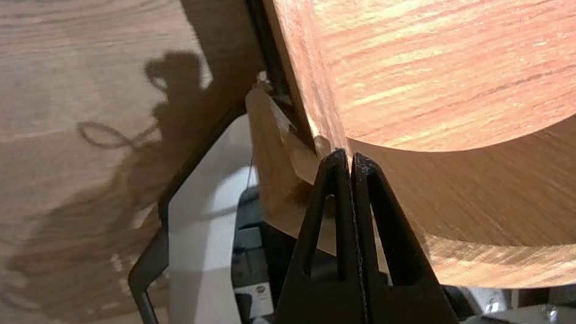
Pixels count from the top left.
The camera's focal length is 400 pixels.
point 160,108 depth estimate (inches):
27.0
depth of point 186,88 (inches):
26.8
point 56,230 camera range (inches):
29.3
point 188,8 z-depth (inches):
25.1
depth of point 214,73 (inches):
26.7
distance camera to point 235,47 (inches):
26.3
